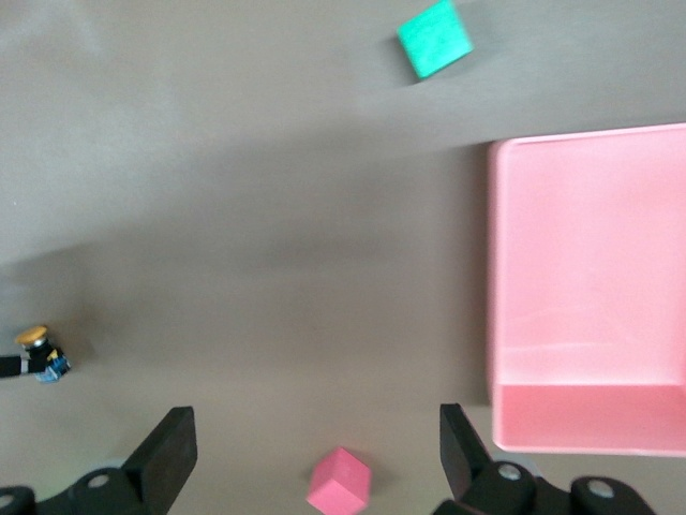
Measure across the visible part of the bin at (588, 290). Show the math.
True size ≈ 33.0 cm
Opposite edges: (586, 133), (586, 452)
Size in the image = 452 − 133 = 319 px
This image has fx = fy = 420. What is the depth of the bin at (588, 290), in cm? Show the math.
Distance from the camera = focal length × true size ÷ size in the image = 420 × 33.0 ÷ 319 = 43.4 cm
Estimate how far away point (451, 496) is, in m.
0.609
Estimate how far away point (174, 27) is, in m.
0.443
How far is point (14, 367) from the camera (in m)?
0.567
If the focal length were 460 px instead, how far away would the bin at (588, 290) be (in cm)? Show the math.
Distance from the camera = focal length × true size ÷ size in the image = 460 × 33.0 ÷ 319 = 47.6 cm
